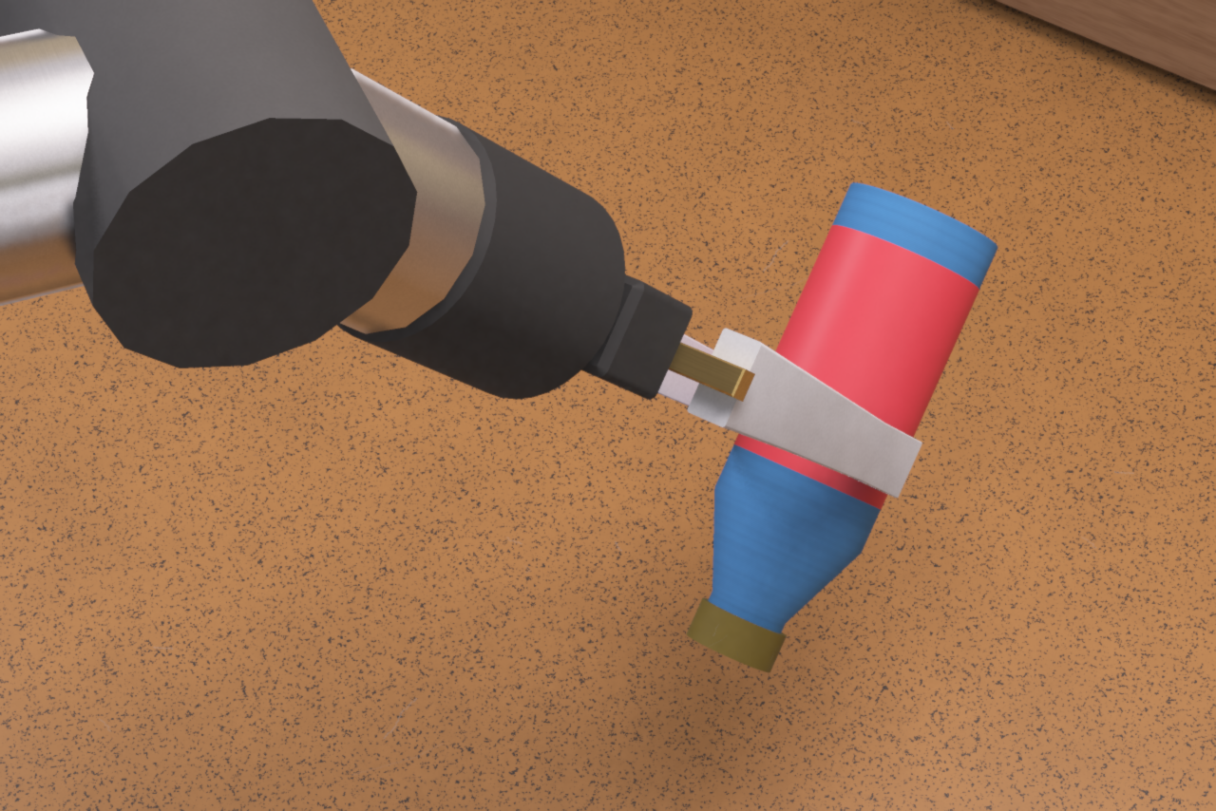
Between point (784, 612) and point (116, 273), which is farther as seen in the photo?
point (784, 612)

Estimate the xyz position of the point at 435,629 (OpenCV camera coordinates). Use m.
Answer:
(-0.067, 0.087, 0.924)

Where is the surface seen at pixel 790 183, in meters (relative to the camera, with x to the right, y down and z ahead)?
(0.082, -0.100, 1.064)

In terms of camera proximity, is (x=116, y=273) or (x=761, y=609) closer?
(x=116, y=273)

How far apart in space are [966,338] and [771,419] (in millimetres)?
364

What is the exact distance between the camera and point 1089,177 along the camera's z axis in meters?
1.062

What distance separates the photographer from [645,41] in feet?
3.683

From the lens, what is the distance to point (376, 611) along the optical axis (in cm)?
93.0

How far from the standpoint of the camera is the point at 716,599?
0.763 meters

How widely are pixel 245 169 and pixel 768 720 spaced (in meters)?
0.451

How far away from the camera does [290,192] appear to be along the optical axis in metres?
0.512

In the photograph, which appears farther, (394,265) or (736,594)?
(736,594)

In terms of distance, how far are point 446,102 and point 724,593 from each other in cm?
41.2

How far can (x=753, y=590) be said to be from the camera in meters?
0.754

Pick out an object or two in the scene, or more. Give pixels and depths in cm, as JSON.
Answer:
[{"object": "bottle", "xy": [874, 354], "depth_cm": 74.3}]

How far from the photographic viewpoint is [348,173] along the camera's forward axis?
20.28 inches

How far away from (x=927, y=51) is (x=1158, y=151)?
119mm

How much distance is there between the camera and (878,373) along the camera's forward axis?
744mm
